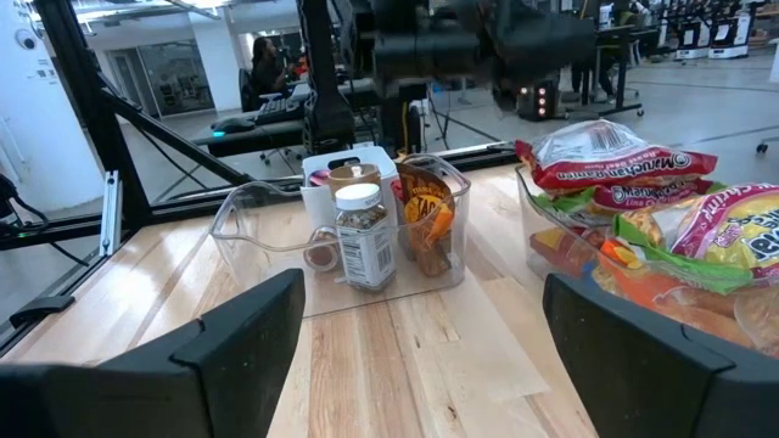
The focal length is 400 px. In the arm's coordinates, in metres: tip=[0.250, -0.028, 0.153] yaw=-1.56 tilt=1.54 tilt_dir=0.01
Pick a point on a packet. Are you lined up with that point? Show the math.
Packet: pixel (593, 153)
Where the gripper would land if lowered straight down: below the image
Offset right in the image: about 0.167 m
Offset up in the image: about 0.250 m
Image right, in the arm's axes = (cos(yaw), sin(yaw)) = (cos(-1.56), sin(-1.56)) = (0.011, -1.000)
Image up, in the arm's axes = (-sin(yaw), cos(yaw)) = (1.000, 0.011)
Move = offset right * image right + offset up * image up = 0.167 * (0.011, -1.000) + 0.250 * (1.000, 0.011) = (0.252, -0.164) m
New position = tip + move = (0.250, -0.028) + (0.252, -0.164) = (0.502, -0.192) m
Distance to move = sqrt(0.252^2 + (-0.164)^2) = 0.301 m
Lined up (within 0.02 m)? 0.301 >= 0.02, so no
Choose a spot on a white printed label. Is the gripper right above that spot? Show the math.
White printed label: pixel (366, 251)
Where the gripper would land if lowered straight down: below the image
Offset right in the image: about -0.047 m
Offset up in the image: about 0.256 m
Image right, in the arm's axes = (cos(yaw), sin(yaw)) = (cos(-1.56), sin(-1.56)) = (0.011, -1.000)
Image up, in the arm's axes = (-sin(yaw), cos(yaw)) = (1.000, 0.011)
Move = offset right * image right + offset up * image up = -0.047 * (0.011, -1.000) + 0.256 * (1.000, 0.011) = (0.255, 0.050) m
New position = tip + move = (0.250, -0.028) + (0.255, 0.050) = (0.505, 0.022) m
Distance to move = sqrt(0.255^2 + 0.050^2) = 0.260 m
Lined up (within 0.02 m)? 0.260 >= 0.02, so no
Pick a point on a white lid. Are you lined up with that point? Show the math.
White lid: pixel (358, 196)
Where the gripper would land if lowered straight down: below the image
Offset right in the image: about -0.048 m
Offset up in the image: about 0.271 m
Image right, in the arm's axes = (cos(yaw), sin(yaw)) = (cos(-1.56), sin(-1.56)) = (0.011, -1.000)
Image up, in the arm's axes = (-sin(yaw), cos(yaw)) = (1.000, 0.011)
Move = offset right * image right + offset up * image up = -0.048 * (0.011, -1.000) + 0.271 * (1.000, 0.011) = (0.270, 0.051) m
New position = tip + move = (0.250, -0.028) + (0.270, 0.051) = (0.520, 0.023) m
Distance to move = sqrt(0.270^2 + 0.051^2) = 0.275 m
Lined up (within 0.02 m)? 0.275 >= 0.02, so no
